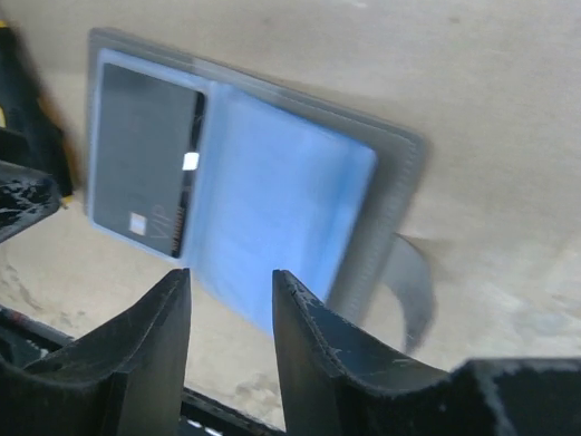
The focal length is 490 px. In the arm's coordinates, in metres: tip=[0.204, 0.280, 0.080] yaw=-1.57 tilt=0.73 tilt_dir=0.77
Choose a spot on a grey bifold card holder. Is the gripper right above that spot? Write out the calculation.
Grey bifold card holder: at (254, 181)
Spot straight below the gripper: (307, 226)
Error right in the picture ≈ -0.025 m
Error up in the picture ≈ 0.015 m
Picture right, in the arm's axes = (cos(yaw), sin(yaw)) = (cos(-1.57), sin(-1.57)) = (0.001, -1.000)
Picture up, in the arm's axes = (-sin(yaw), cos(yaw)) = (1.000, 0.001)
Move = error right × picture right + error up × picture up = -0.025 × (0.001, -1.000) + 0.015 × (1.000, 0.001) = (0.015, 0.025) m
Goal = tip + move = (0.204, 0.280) + (0.015, 0.025) = (0.219, 0.305) m
Length of the move = √(0.015² + 0.025²) = 0.029 m
Lined up (within 0.02 m)? 0.029 ≥ 0.02, so no
